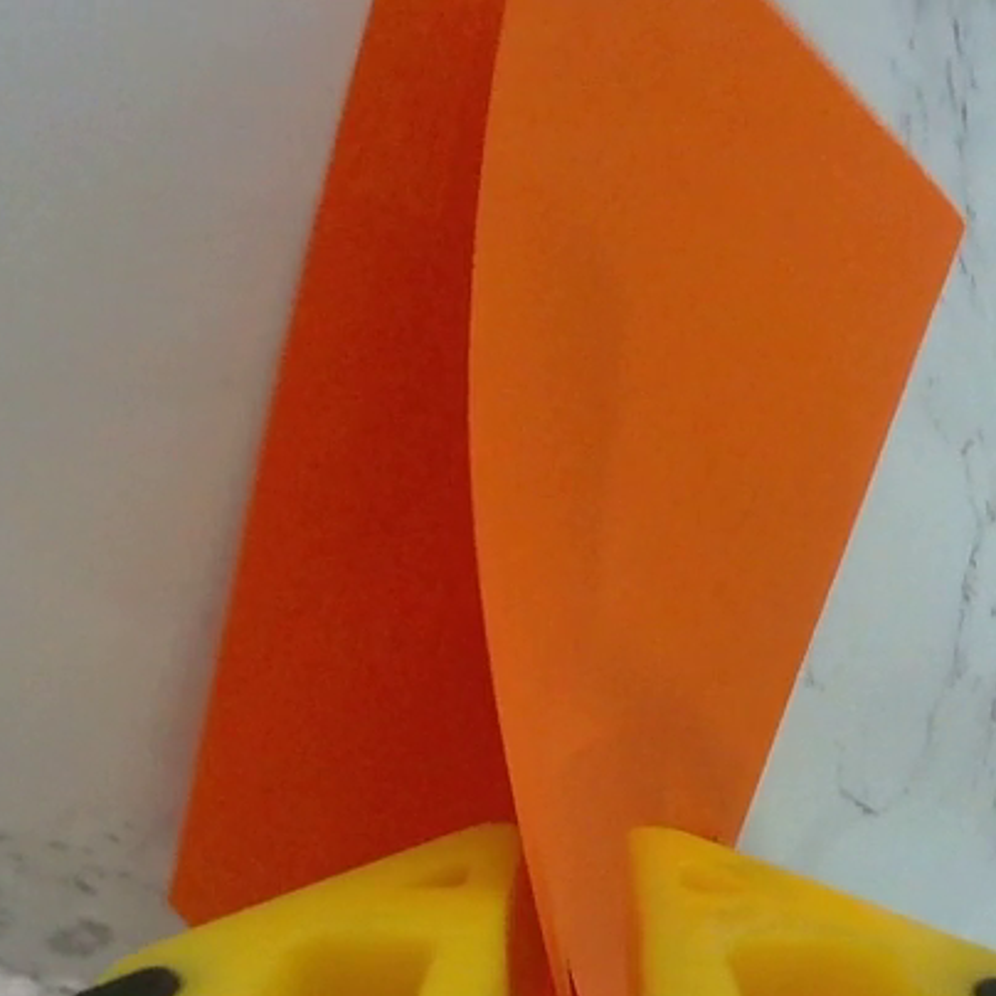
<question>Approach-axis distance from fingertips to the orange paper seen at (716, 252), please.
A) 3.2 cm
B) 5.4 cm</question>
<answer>B</answer>
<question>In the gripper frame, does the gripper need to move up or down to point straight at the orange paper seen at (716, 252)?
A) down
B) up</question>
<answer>B</answer>
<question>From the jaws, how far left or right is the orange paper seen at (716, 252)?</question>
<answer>1.6 cm right</answer>
